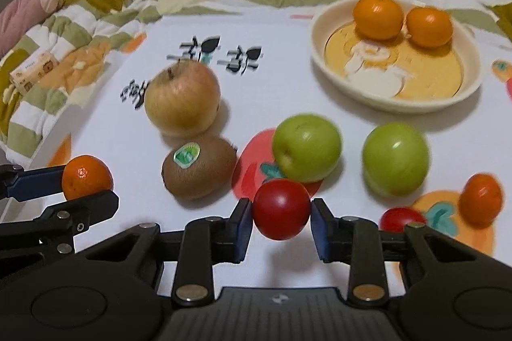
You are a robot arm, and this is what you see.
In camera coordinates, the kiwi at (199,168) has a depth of 22.1 centimetres.
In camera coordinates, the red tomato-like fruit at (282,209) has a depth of 13.2 centimetres.
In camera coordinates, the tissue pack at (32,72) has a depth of 64.9 centimetres.
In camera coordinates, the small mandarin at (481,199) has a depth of 18.3 centimetres.
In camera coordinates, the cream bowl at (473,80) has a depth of 25.4 centimetres.
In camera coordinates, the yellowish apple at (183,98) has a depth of 23.9 centimetres.
